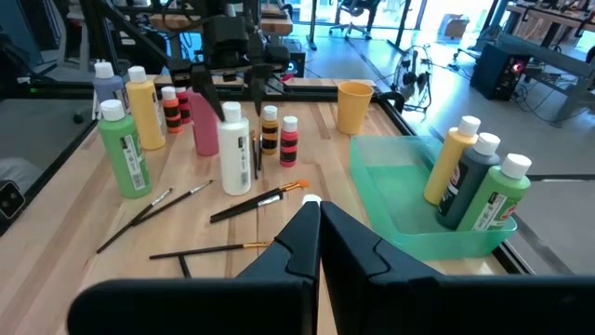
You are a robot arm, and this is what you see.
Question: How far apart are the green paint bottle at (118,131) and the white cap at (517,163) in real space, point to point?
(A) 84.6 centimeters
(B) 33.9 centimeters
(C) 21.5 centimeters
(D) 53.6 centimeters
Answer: D

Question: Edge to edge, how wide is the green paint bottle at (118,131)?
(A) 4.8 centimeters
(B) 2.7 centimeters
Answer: A

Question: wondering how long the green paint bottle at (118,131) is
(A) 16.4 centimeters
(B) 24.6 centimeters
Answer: A

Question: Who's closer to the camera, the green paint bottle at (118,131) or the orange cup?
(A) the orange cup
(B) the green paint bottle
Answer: B

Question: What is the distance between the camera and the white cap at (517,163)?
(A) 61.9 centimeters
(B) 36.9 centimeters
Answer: B

